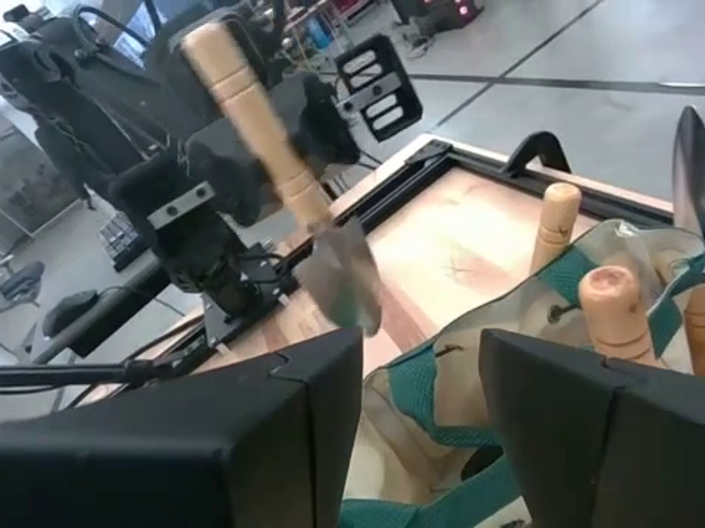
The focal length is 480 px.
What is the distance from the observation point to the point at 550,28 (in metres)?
3.222

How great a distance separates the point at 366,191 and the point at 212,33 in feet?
1.866

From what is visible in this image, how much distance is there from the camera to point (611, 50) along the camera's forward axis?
2.521m

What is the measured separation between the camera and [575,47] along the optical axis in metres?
2.787

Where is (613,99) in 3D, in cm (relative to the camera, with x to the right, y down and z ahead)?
(122.2, -77.5, 217.5)

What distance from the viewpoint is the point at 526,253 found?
46.4 cm

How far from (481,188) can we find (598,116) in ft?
6.201

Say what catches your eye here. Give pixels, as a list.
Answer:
- wooden-handled trowel (276, 163)

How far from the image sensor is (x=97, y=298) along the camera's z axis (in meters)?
0.938

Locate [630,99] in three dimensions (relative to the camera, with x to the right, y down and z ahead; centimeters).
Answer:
(125.9, -74.7, 209.3)

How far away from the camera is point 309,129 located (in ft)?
0.753

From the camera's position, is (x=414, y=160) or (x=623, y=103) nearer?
(x=414, y=160)

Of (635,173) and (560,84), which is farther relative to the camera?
(560,84)

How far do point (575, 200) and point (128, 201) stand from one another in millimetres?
426

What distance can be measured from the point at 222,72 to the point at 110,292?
843 millimetres

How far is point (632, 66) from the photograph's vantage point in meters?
2.283

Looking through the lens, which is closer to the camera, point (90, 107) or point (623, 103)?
point (90, 107)

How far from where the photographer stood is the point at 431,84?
12.173 ft
